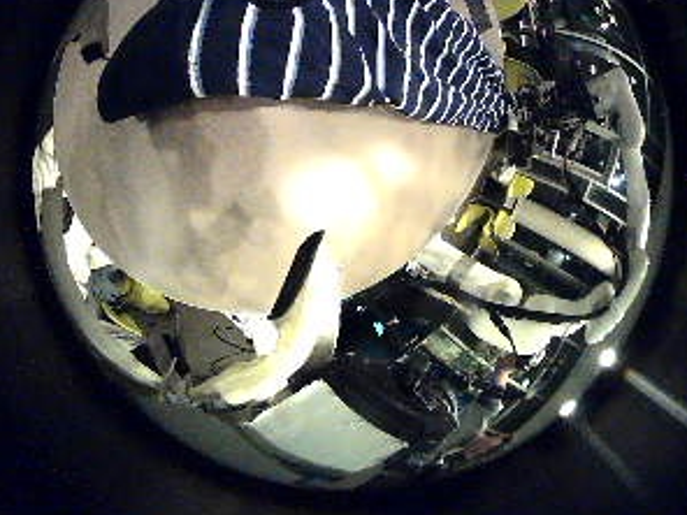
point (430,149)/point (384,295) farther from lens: Point (384,295).
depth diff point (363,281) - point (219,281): 14.5 cm.
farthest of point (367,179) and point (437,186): Point (437,186).
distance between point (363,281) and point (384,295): 25.8 cm.
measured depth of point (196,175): 10.9 cm.
